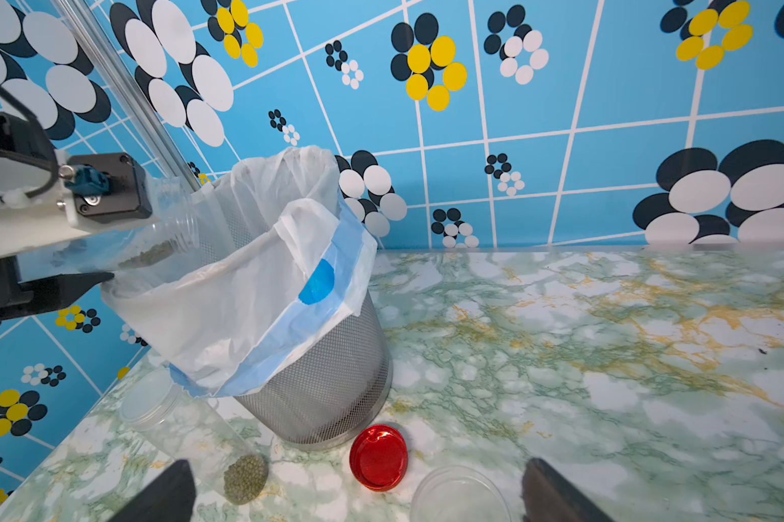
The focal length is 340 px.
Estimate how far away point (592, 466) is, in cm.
31.0
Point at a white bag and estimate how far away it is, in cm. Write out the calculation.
Position in the image: (230, 307)
Endpoints: (153, 347), (343, 203)
Size in pixels = √((343 - 153)² + (347 - 203)²) = 238 px
Actual size ≈ 18.6 cm
Depth = focal length × actual size / size in pixels = 340 × 18.6 / 238 = 26.6 cm
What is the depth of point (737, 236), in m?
0.435
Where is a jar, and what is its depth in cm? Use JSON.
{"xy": [173, 419], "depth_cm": 31.4}
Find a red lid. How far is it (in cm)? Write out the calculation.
Position in the image: (379, 451)
Endpoints: (349, 457), (407, 457)
Size in pixels = 407 - 349 = 58 px
Actual size ≈ 6.4 cm
Depth = focal length × actual size / size in pixels = 340 × 6.4 / 58 = 37.5 cm
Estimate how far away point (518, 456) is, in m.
0.336
